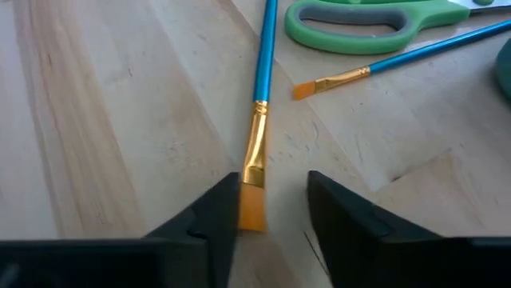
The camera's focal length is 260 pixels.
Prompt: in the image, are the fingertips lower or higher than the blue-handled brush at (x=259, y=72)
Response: lower

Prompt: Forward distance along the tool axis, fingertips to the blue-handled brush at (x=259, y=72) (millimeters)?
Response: 30 mm

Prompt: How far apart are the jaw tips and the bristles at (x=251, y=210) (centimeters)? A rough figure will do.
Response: 2 cm

